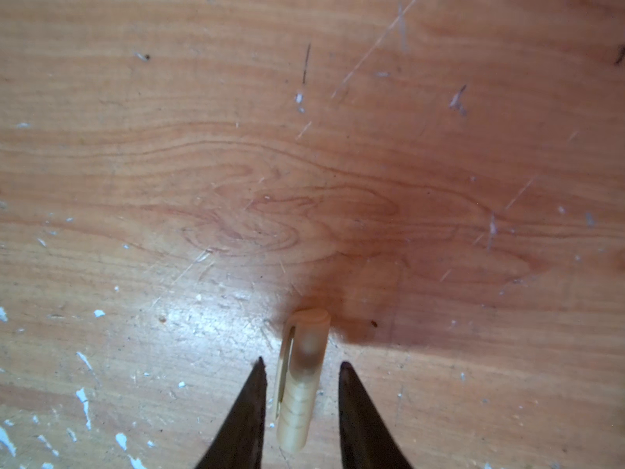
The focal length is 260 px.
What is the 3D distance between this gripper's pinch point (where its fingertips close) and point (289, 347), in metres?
0.01

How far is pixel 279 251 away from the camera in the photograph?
0.335ft

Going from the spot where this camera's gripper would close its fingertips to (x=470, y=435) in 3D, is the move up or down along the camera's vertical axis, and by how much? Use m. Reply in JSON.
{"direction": "down", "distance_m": 0.032}

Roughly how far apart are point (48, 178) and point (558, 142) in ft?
0.61

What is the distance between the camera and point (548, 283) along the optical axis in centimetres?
9.9

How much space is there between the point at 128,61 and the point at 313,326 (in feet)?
0.36

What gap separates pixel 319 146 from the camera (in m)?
0.09

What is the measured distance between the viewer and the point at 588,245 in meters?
0.10

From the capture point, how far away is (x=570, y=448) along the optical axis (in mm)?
115

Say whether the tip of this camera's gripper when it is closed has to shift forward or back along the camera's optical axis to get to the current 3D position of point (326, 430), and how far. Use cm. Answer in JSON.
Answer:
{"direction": "forward", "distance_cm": 2.5}

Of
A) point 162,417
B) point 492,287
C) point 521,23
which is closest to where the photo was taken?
point 521,23

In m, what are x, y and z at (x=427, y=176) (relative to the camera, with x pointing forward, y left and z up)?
(0.092, -0.040, 0.019)

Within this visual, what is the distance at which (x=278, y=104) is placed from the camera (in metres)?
0.09

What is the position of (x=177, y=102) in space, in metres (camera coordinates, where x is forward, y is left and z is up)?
(0.091, 0.049, 0.044)

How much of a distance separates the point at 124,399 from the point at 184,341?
4.7cm

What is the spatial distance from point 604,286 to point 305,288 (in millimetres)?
107

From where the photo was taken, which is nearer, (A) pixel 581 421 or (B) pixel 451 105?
(B) pixel 451 105

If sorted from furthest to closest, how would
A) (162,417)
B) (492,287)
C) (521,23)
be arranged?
(162,417), (492,287), (521,23)

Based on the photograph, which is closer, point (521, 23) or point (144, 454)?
point (521, 23)

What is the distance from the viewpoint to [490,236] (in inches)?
3.78

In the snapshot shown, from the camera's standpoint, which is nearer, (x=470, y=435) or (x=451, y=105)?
(x=451, y=105)

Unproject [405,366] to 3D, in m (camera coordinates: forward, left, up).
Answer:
(0.111, -0.038, -0.050)

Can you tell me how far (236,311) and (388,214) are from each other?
0.07 metres

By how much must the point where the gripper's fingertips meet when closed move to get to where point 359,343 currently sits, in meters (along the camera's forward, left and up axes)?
(0.014, -0.024, 0.006)

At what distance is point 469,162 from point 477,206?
0.01 m

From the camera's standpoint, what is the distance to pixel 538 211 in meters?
0.09

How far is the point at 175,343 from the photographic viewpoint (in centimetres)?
11.5
